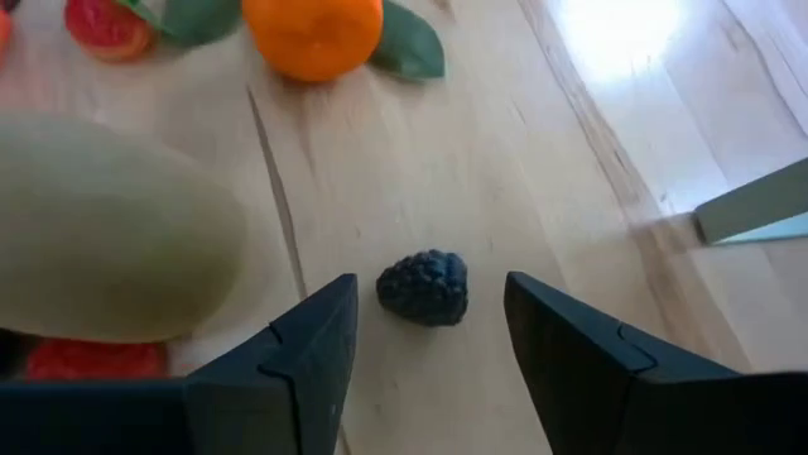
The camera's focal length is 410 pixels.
Q1. Please give the horizontal and the vertical move that line up the jaws with the brown kiwi. Measure in centimeters. Format: JSON Use signs: + is right and up.
A1. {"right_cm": -7.2, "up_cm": 2.5}

Q2. Estimate the left/right move needed to align the gripper with the dark berry. Measure in centimeters. Format: JSON Positive means right.
A2. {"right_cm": -0.4}

Q3. Along the gripper's pointing direction, how far is the fingertip plane from the dark berry in centimeters? Format: JSON
A3. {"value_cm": 0.9}

